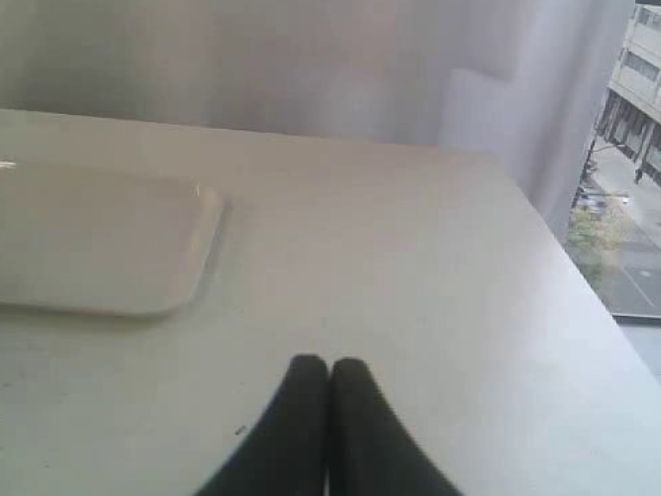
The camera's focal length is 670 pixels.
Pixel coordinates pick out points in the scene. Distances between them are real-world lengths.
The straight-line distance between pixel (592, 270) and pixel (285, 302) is 1508mm.
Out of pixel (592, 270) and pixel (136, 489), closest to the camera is pixel (136, 489).
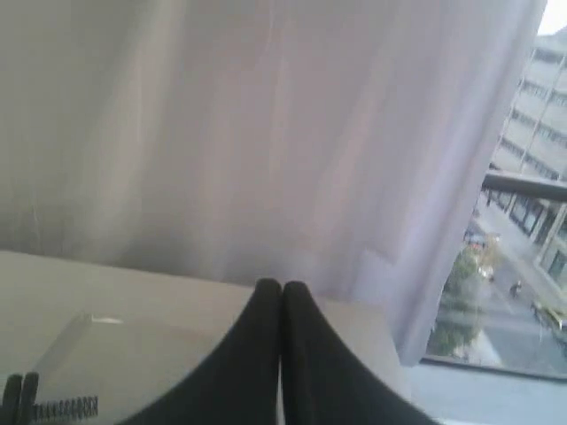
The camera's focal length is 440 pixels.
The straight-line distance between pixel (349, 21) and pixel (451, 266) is 526mm.
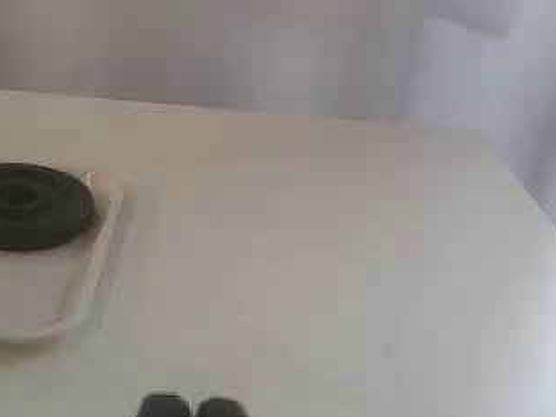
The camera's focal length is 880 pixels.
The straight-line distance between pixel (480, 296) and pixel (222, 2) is 350mm.
